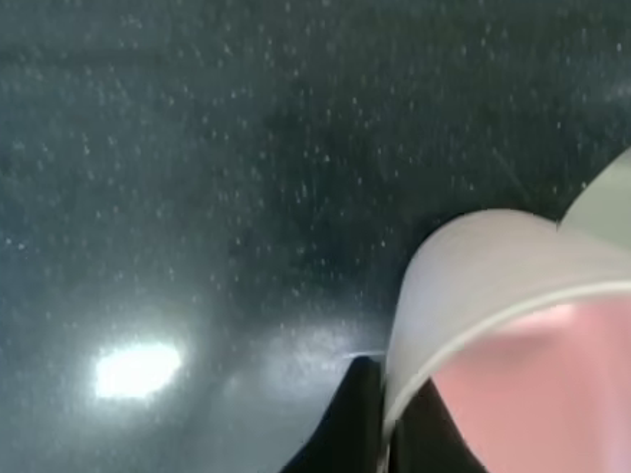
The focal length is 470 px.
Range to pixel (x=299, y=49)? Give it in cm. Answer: 14.6 centimetres
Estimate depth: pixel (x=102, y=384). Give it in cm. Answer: 15.5 centimetres
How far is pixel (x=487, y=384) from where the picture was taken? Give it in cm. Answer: 14.0 centimetres
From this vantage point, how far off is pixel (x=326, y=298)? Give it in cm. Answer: 15.8 centimetres
